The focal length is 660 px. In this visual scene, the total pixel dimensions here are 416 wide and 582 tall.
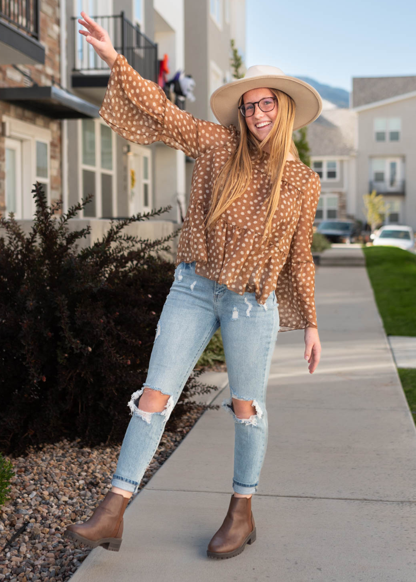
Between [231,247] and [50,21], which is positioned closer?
[231,247]

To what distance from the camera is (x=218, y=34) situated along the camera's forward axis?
2078 cm

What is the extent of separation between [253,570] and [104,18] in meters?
12.1

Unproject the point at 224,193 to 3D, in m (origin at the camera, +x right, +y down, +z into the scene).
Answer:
(0.06, -0.37, 2.48)

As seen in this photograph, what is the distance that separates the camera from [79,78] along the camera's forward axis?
1139 cm

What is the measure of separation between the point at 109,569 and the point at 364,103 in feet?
158

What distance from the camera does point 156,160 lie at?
56.5ft

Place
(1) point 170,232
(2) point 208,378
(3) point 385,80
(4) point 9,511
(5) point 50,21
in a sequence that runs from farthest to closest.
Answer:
(3) point 385,80 > (5) point 50,21 > (1) point 170,232 > (2) point 208,378 > (4) point 9,511

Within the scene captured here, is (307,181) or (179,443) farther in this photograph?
(179,443)

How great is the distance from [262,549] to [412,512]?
0.81 m

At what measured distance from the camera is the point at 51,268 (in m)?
3.89

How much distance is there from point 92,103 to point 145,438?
1102cm

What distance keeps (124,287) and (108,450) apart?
3.19 ft

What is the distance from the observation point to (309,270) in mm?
2688

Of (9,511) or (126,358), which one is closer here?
(9,511)

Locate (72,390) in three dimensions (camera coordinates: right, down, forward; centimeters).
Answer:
(-75, 56, 367)

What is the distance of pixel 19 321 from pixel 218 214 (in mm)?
1566

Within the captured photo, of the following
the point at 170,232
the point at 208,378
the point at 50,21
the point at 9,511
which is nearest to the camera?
the point at 9,511

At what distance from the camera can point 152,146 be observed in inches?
627

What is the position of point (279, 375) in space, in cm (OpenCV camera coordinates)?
(65, 77, 595)

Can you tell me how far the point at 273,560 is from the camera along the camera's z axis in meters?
2.60

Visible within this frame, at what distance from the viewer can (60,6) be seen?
10602 mm

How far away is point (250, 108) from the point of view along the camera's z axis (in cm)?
265
